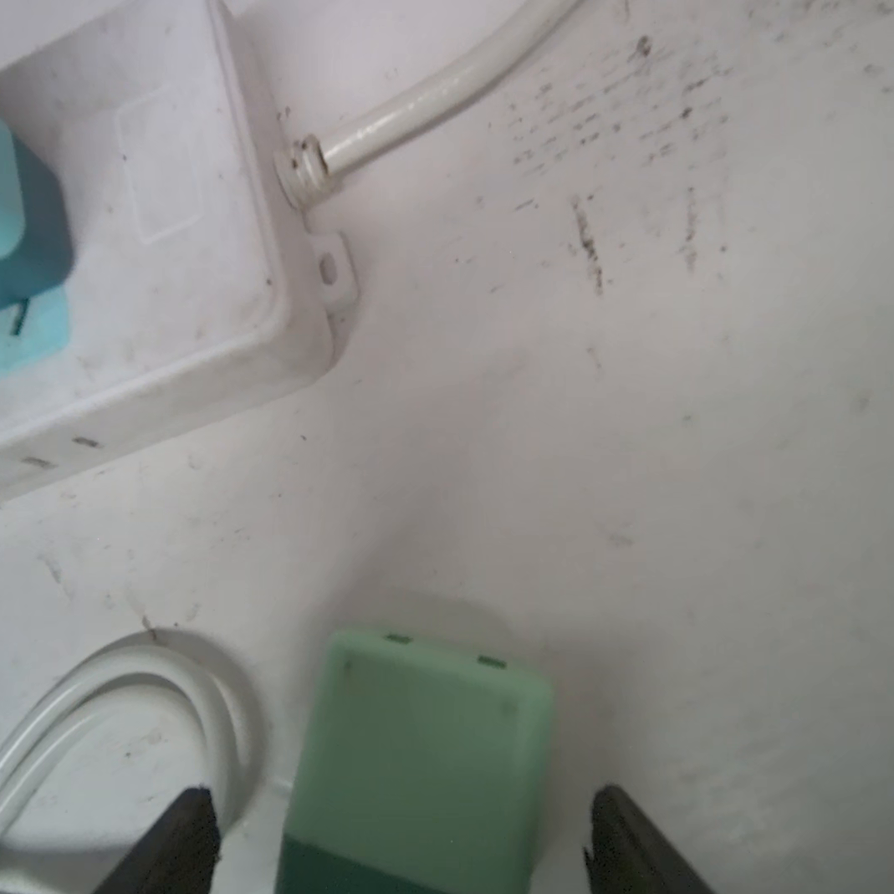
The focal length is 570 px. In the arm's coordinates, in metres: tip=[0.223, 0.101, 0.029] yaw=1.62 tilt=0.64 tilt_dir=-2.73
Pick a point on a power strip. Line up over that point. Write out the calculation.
Power strip: at (125, 365)
Where the gripper would land: (424, 769)
Offset right in the image ≈ -0.050 m
Offset up in the image ≈ 0.075 m
Image right, in the arm's axes = (cos(yaw), sin(yaw)) = (cos(1.62), sin(1.62)) = (-0.049, 0.999)
Image up, in the arm's axes = (-sin(yaw), cos(yaw)) = (-0.999, -0.049)
Move = offset right × image right + offset up × image up = -0.050 × (-0.049, 0.999) + 0.075 × (-0.999, -0.049) = (-0.072, -0.054) m
New position = tip + move = (0.223, 0.101) + (-0.072, -0.054) = (0.151, 0.047) m
Length of the move = √((-0.072)² + (-0.054)²) = 0.090 m
Lined up before moving (within 0.02 m)? 0.090 ≥ 0.02, so no
